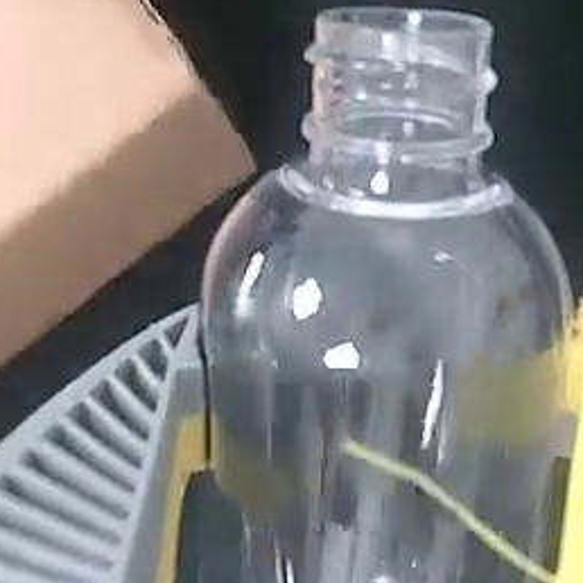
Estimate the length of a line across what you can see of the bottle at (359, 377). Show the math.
Physical size ~ 4.0 cm
Edges: (207, 376), (560, 380)
Apparent size = sqrt((560 - 207)**2 + (380 - 376)**2) = 353 px
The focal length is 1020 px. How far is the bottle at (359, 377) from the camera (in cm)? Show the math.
Depth = focal length * physical size / apparent size = 1020 * 4.0 / 353 = 11.6 cm
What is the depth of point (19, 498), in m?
0.096
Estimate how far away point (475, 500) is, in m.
0.113
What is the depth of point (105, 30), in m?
0.344
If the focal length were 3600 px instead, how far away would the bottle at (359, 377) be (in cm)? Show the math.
Depth = focal length * physical size / apparent size = 3600 * 4.0 / 353 = 40.8 cm
